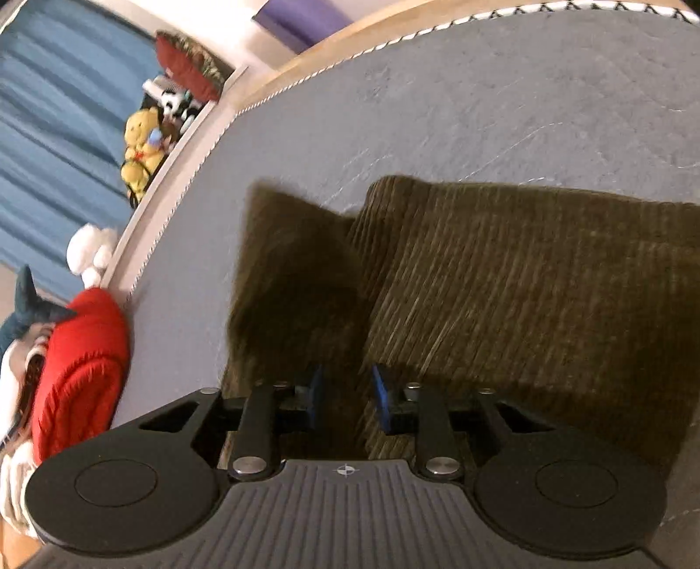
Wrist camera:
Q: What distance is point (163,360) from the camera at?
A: From where the picture was taken, point (163,360) is about 0.527 m away.
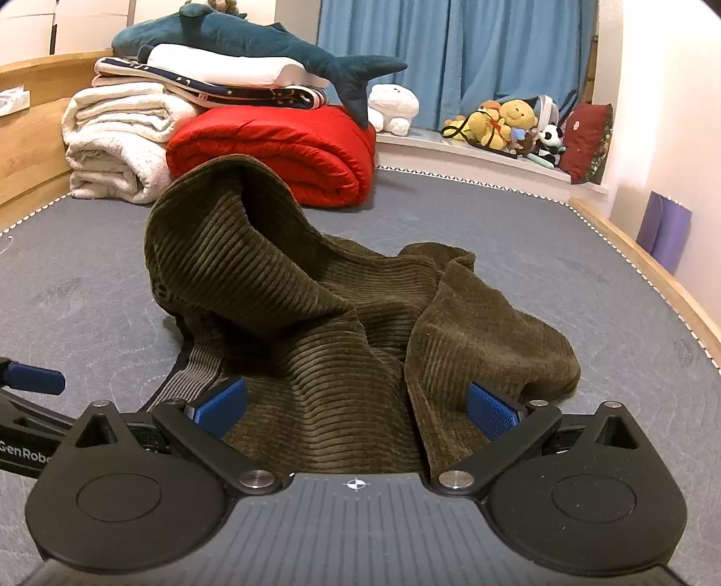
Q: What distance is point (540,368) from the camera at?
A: From where the picture was taken, point (540,368) is about 0.336 m away.
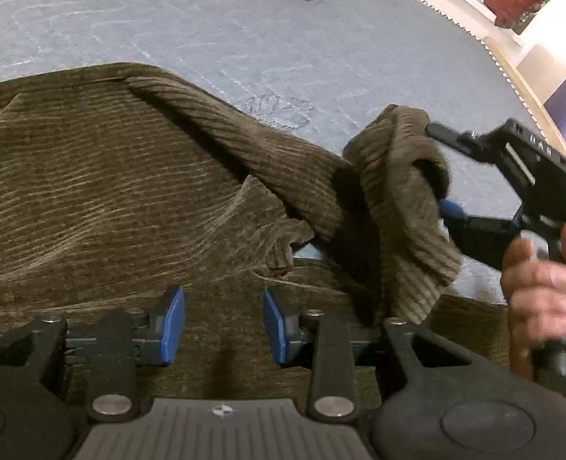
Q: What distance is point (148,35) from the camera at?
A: From where the picture was taken, point (148,35) is about 0.419 m away.
